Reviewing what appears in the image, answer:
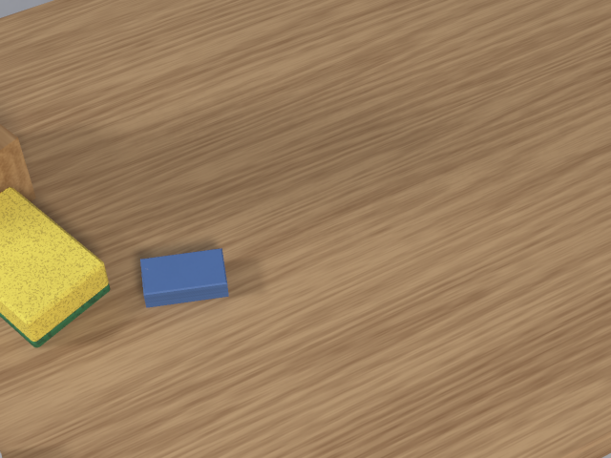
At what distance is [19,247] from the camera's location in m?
0.708

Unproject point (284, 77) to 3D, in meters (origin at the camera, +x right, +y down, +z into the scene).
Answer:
(-0.015, -0.109, 0.838)

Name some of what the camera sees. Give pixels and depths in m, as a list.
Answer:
- sponge (43, 271): 0.697 m

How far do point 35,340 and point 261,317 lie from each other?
135 mm

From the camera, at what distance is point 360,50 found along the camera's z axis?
855mm

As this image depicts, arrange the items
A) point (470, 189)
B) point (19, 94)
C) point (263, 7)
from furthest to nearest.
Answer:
point (263, 7) > point (19, 94) > point (470, 189)

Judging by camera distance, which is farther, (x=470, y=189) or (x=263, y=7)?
(x=263, y=7)

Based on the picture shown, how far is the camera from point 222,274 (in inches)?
28.00

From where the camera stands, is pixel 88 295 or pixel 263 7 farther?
pixel 263 7

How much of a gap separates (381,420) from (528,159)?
22.6cm

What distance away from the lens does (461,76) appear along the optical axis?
83.7 cm

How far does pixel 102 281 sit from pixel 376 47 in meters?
0.284

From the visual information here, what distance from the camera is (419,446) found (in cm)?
65.5

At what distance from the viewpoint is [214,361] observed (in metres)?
0.691

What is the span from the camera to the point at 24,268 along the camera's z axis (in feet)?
2.291

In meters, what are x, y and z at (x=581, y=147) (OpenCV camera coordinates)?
(0.189, -0.056, 0.794)

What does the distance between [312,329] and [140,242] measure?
0.424 feet

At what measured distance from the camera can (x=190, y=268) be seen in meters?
0.714
